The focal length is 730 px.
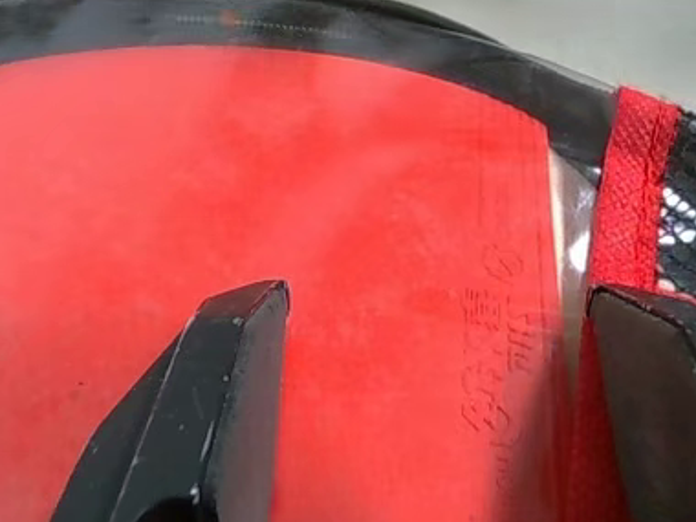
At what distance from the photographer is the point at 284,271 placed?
0.390ft

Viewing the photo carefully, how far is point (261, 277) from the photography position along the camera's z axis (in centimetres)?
11.8

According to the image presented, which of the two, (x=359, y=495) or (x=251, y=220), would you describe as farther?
(x=251, y=220)

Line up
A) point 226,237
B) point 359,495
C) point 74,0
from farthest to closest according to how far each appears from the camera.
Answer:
point 74,0, point 226,237, point 359,495

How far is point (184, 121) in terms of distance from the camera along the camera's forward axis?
0.14m

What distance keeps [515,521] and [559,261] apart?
0.152ft

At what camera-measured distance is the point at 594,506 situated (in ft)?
0.30

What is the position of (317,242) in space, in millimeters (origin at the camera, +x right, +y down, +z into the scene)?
(-5, -3, 123)

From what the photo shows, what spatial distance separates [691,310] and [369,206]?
0.06m

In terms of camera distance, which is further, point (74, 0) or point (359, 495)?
point (74, 0)

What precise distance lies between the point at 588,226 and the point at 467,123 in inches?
1.29

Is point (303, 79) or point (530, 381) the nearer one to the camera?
point (530, 381)

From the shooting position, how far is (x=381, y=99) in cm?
14.8

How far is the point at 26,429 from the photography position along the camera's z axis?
3.98 inches

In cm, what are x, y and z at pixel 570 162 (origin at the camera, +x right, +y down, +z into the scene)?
(4.3, -1.9, 13.8)

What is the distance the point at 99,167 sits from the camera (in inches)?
5.22

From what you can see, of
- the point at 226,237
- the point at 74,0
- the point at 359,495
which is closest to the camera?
the point at 359,495

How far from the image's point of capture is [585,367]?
0.10 m

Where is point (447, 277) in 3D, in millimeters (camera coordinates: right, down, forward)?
(16, 3, 119)

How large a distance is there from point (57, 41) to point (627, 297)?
12.9 cm

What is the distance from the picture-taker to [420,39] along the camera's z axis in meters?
0.16

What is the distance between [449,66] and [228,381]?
105 mm
